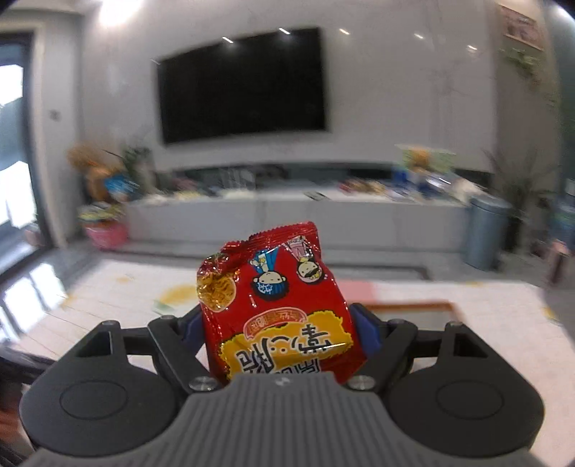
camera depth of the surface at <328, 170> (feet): 5.7
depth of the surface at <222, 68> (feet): 4.7
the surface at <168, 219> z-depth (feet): 5.9
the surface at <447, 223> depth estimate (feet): 4.6
